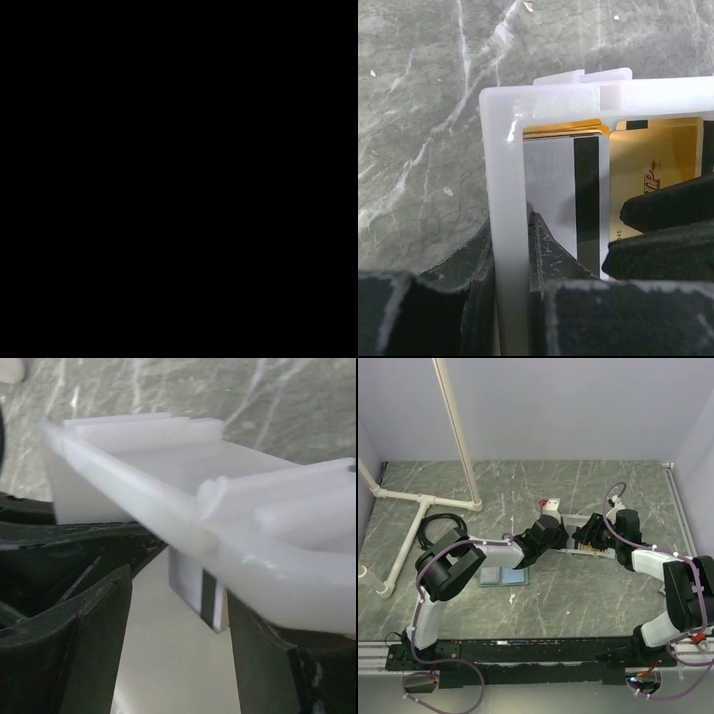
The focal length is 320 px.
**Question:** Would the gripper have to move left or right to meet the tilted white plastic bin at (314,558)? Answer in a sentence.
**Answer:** The side of the gripper that the tilted white plastic bin at (314,558) is on is the right.

